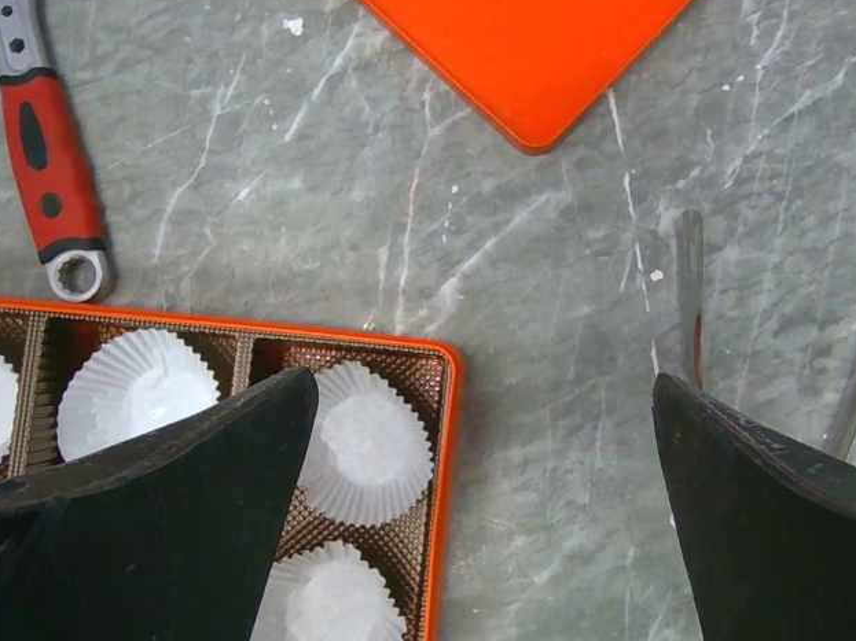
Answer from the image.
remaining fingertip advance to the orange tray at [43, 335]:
3.6in
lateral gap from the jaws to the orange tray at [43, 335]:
left by 8.8in
